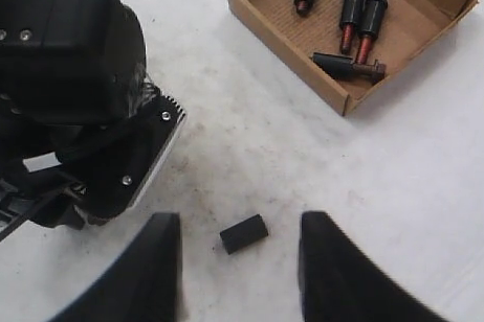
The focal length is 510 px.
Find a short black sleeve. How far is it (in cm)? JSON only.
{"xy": [245, 233], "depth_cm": 38.5}
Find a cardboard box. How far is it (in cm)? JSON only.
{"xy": [277, 8], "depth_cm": 48.0}
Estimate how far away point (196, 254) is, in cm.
39.2
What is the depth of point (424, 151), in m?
0.42
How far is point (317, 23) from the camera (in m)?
0.47
